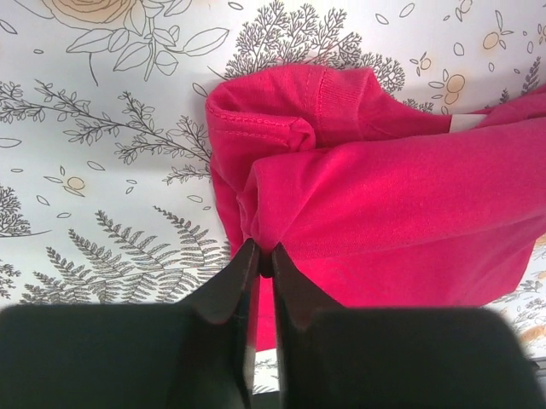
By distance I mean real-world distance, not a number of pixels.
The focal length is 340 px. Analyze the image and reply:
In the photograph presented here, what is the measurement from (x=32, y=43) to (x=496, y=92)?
0.228 m

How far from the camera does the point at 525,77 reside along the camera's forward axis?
0.185 meters

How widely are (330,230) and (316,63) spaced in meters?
0.077

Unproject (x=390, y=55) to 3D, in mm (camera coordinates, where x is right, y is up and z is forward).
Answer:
(60, 73, 160)

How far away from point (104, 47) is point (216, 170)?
0.071 m

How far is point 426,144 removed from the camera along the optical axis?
154 mm

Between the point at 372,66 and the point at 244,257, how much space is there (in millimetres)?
113

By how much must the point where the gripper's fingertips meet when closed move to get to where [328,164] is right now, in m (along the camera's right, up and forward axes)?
(0.027, 0.036, -0.008)

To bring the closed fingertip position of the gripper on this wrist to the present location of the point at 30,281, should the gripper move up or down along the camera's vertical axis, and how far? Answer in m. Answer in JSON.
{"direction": "down", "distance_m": 0.025}

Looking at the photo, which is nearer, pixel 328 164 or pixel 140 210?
pixel 328 164

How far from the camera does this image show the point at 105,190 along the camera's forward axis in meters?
0.168

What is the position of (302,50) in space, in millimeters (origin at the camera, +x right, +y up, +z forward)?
(16, 70, 149)

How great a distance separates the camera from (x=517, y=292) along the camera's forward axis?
1.119 ft

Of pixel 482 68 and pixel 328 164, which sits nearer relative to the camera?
pixel 328 164

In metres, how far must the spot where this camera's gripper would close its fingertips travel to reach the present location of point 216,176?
0.048

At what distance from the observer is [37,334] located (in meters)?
0.031

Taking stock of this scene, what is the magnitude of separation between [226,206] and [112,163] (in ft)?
0.200

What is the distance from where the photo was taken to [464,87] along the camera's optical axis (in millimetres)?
180

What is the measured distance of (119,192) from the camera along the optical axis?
0.560 ft

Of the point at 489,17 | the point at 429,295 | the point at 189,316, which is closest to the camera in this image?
the point at 189,316

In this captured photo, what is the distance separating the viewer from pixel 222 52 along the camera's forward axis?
0.142 metres

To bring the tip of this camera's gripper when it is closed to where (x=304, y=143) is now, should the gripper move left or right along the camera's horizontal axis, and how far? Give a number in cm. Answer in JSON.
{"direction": "right", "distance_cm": 1.9}

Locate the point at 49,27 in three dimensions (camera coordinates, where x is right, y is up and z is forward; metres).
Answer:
(-0.081, 0.067, 0.124)

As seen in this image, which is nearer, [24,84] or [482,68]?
[24,84]

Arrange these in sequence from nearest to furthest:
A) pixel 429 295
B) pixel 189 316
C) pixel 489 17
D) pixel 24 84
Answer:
pixel 189 316 → pixel 24 84 → pixel 489 17 → pixel 429 295

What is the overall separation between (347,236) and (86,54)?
130 mm

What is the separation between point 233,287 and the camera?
0.090 m
